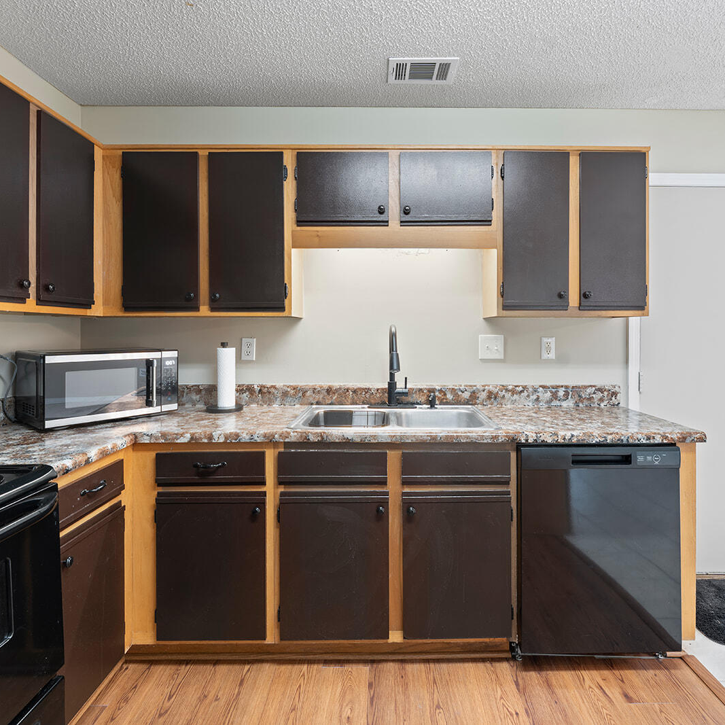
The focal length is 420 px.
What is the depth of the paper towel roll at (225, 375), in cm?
198.5
